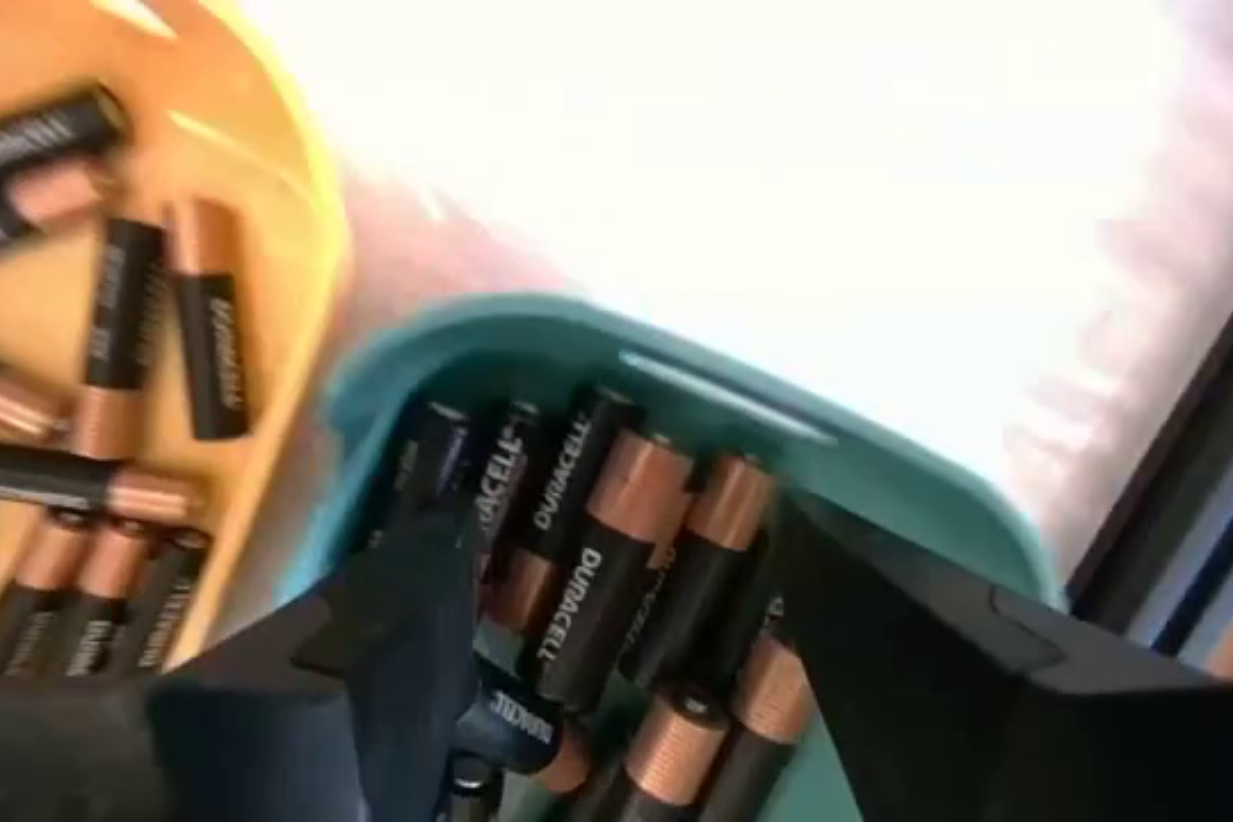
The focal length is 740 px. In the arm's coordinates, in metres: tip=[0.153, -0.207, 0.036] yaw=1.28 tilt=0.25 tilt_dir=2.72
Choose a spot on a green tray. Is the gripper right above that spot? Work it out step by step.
Green tray: pixel (610, 549)
Where the gripper would land: (619, 507)
Error right in the image ≈ -0.001 m
Error up in the image ≈ -0.008 m
Image right, in the arm's axes = (cos(yaw), sin(yaw)) = (cos(1.28), sin(1.28)) = (0.287, 0.958)
Image up, in the arm's axes = (-sin(yaw), cos(yaw)) = (-0.958, 0.287)
Move = error right · image right + error up · image up = -0.001 · (0.287, 0.958) + (-0.008) · (-0.958, 0.287) = (0.007, -0.003) m
Target = tip + move = (0.153, -0.207) + (0.007, -0.003) = (0.160, -0.210) m
Length of the move = √(0.007² + (-0.003)²) = 0.008 m
Lined up (within 0.02 m)? 0.008 < 0.02, so yes
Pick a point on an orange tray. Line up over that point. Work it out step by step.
Orange tray: pixel (35, 318)
Where the gripper would land: (619, 507)
Error right in the image ≈ -0.105 m
Error up in the image ≈ 0.032 m
Image right, in the arm's axes = (cos(yaw), sin(yaw)) = (cos(1.28), sin(1.28)) = (0.287, 0.958)
Image up, in the arm's axes = (-sin(yaw), cos(yaw)) = (-0.958, 0.287)
Move = error right · image right + error up · image up = -0.105 · (0.287, 0.958) + 0.032 · (-0.958, 0.287) = (-0.061, -0.091) m
Target = tip + move = (0.153, -0.207) + (-0.061, -0.091) = (0.092, -0.298) m
Length of the move = √((-0.061)² + (-0.091)²) = 0.110 m
Lined up to begin with (within 0.02 m)? 0.110 ≥ 0.02, so no
